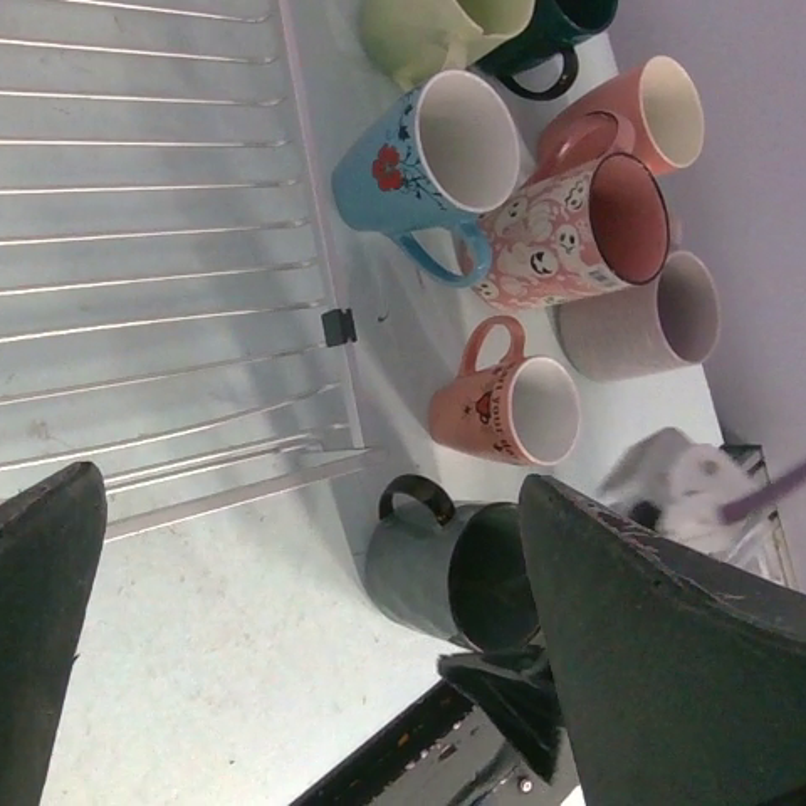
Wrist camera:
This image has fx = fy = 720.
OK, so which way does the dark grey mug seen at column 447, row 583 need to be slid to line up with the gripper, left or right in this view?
Left.
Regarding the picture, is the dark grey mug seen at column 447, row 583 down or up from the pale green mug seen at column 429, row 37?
Down.
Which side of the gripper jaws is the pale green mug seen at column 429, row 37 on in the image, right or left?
Right.
